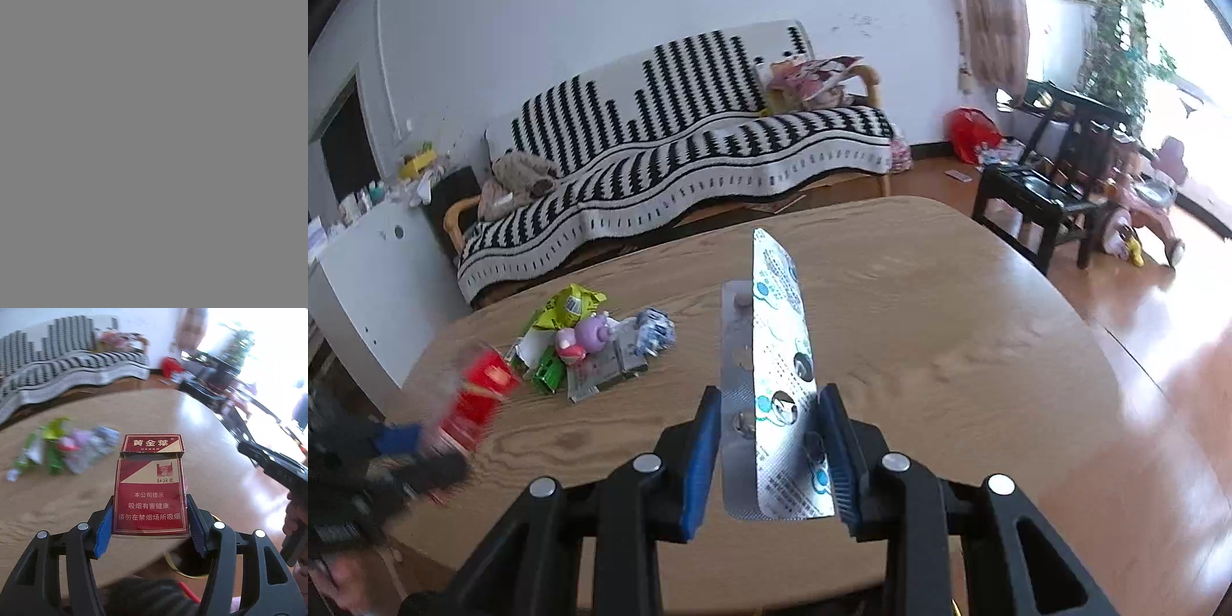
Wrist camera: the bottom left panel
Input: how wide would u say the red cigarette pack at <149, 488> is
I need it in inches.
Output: I'd say 2.1 inches.
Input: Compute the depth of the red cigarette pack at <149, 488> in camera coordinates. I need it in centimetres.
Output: 10.8 centimetres.
